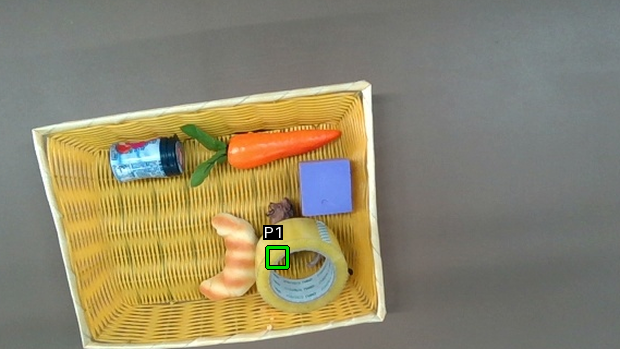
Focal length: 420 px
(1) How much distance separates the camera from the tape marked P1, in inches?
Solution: 19.3
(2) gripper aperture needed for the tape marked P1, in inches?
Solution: 4.2
